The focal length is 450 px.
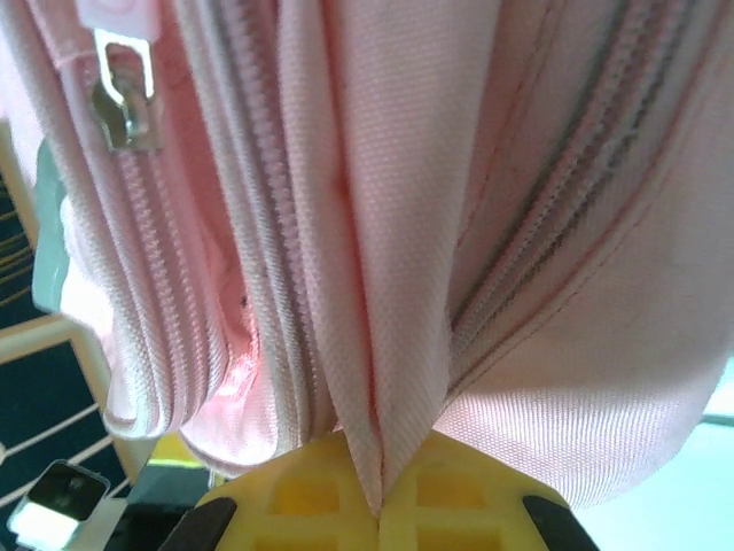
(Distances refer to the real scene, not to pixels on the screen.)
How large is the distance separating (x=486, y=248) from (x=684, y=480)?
13.0 centimetres

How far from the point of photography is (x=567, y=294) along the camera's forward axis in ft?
0.30

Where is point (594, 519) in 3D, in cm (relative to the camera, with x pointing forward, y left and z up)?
(18.8, -9.6, -10.0)

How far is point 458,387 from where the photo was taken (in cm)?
10.2

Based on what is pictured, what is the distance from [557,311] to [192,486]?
11.10 inches

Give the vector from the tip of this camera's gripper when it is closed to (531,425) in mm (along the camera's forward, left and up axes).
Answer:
(7, -34, 2)

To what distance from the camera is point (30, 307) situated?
64.0 cm

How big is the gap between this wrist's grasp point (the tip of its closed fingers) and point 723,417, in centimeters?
11.8

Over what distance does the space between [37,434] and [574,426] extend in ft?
2.48

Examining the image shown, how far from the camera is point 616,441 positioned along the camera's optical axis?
0.320 ft

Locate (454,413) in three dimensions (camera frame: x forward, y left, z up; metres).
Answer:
(0.105, -0.020, -0.031)

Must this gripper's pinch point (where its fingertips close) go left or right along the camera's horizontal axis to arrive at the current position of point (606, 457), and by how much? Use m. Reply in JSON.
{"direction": "right", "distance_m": 0.051}

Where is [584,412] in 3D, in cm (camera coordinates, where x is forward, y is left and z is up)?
(9.6, -4.7, -2.8)

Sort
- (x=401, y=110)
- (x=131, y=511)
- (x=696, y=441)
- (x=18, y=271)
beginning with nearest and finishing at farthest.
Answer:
(x=401, y=110) < (x=696, y=441) < (x=131, y=511) < (x=18, y=271)

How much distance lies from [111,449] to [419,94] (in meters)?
0.78

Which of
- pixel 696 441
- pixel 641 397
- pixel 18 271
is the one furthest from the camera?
pixel 18 271

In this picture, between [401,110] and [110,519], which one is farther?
[110,519]

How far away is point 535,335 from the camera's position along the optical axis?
0.10m

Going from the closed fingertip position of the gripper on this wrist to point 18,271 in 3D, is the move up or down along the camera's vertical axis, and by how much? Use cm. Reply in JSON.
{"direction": "up", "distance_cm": 4.7}

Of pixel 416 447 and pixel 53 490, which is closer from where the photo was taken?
pixel 416 447

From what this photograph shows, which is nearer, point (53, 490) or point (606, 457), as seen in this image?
point (606, 457)

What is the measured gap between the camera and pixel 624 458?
99 mm

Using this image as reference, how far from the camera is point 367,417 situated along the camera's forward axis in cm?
7.7

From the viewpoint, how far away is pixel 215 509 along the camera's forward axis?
0.06 metres

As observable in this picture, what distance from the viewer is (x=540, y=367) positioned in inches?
3.79

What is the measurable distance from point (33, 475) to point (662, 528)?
0.75 m
